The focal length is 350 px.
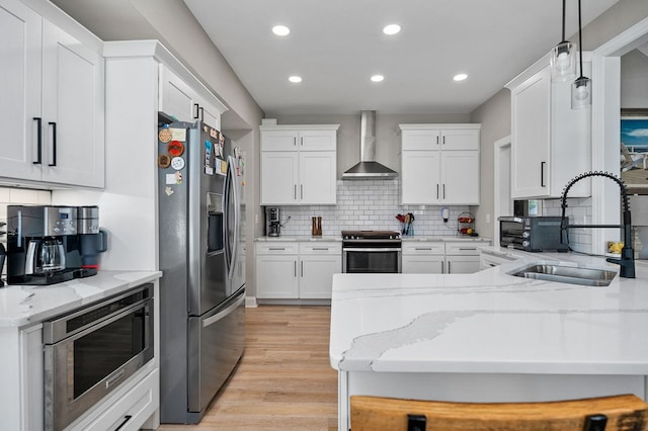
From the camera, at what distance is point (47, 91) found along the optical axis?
5.38 feet

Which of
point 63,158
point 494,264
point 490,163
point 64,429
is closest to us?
point 64,429

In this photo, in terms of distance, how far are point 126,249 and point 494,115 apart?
13.9 ft

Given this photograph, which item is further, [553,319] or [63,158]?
[63,158]

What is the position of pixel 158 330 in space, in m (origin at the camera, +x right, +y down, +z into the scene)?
(-0.94, 0.65, 2.01)

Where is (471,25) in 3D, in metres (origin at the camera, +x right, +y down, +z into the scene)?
(1.17, -1.51, 2.81)

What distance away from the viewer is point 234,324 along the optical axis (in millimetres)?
2674

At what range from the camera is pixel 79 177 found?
1.85 metres

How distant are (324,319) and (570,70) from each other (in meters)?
3.29

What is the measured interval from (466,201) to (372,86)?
2031 millimetres

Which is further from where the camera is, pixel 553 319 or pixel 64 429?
pixel 64 429

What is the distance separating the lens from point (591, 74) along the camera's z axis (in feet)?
8.83

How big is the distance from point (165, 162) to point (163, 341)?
3.43 feet

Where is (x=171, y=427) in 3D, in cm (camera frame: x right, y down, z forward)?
(-87, 122, 203)

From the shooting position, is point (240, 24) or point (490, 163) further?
point (490, 163)

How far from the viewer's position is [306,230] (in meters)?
5.19

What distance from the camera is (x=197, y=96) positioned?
2.69m

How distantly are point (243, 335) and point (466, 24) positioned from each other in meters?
3.10

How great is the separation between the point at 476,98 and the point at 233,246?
12.0 ft

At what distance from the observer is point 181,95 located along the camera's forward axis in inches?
94.4

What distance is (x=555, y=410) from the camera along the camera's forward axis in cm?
58

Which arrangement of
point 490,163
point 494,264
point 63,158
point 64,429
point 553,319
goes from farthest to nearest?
point 490,163 → point 494,264 → point 63,158 → point 64,429 → point 553,319

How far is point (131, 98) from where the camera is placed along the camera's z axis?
205 cm
